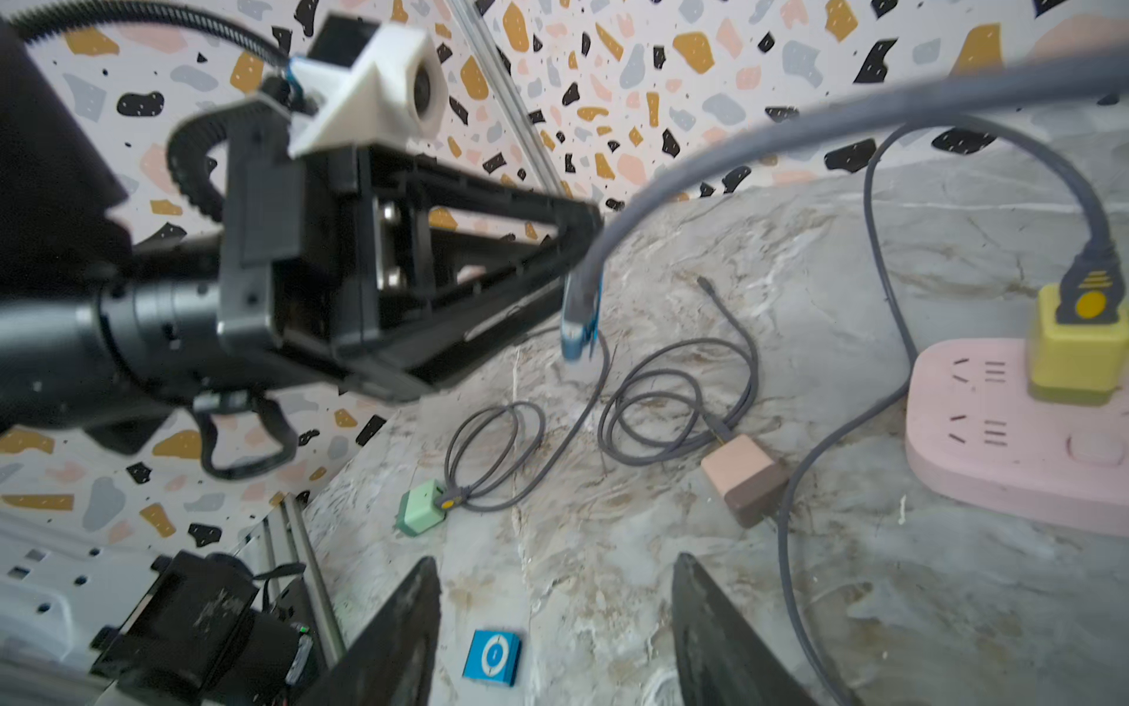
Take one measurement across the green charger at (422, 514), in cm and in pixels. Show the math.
Actual span ≈ 4.5 cm
Endpoints: (409, 490), (430, 528)
Span in the image = √((430 − 409)² + (528 − 490)²) = 43 px
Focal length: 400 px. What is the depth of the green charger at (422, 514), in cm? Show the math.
Depth = focal length × actual span / span in the image = 400 × 4.5 / 43 = 41.9 cm
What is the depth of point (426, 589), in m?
0.085
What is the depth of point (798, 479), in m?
0.267
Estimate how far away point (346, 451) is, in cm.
68.3
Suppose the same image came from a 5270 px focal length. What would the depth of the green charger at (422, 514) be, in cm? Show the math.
Depth = focal length × actual span / span in the image = 5270 × 4.5 / 43 = 551.5 cm
